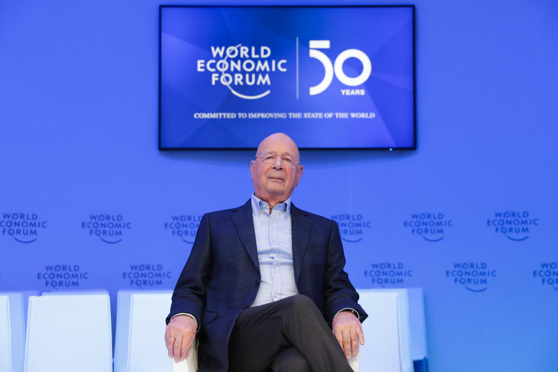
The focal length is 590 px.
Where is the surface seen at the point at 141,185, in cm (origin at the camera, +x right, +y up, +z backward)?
(-85, 1, -363)

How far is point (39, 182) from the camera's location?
11.8 feet

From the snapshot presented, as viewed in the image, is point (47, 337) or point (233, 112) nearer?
point (47, 337)

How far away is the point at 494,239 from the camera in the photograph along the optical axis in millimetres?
3646

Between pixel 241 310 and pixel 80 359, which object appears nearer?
pixel 241 310

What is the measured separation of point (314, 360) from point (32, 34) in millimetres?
2870

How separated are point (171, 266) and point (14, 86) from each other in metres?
1.47

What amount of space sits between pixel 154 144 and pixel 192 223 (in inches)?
21.4

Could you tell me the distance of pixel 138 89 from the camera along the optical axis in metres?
3.64

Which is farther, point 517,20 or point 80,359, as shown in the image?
point 517,20

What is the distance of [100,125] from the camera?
363cm

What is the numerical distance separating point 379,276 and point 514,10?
1888 millimetres

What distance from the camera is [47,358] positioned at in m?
2.74

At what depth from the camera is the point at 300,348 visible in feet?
5.98

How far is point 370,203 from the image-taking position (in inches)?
144

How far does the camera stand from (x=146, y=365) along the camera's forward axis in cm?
281

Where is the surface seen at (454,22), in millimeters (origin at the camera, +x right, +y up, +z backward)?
(1106, 1029, -3701)

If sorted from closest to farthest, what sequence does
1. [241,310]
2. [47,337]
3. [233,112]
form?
[241,310] < [47,337] < [233,112]

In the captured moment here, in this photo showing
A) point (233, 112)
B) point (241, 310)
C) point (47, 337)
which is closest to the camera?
point (241, 310)

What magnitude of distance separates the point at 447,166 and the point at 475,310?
0.91 meters

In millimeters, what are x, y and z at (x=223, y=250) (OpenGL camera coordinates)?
(-212, -247, -2240)

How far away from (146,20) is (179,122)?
0.69m

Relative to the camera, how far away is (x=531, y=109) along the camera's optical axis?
3689 mm
